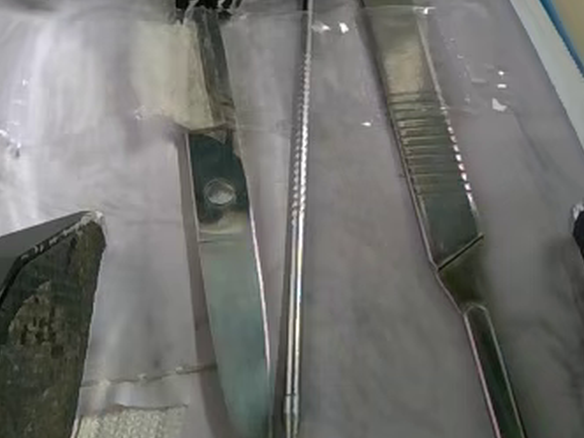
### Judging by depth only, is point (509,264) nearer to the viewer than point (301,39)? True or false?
True

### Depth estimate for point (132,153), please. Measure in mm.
About 111 mm from the camera.

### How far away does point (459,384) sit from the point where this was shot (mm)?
92 mm.

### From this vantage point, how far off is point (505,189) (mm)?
About 109 mm.

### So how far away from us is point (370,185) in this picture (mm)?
Maybe 109 mm.

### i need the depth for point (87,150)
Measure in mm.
It's about 111 mm away.

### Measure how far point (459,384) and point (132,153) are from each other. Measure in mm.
I'd say 60 mm.

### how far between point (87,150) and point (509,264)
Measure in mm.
The distance is about 68 mm.

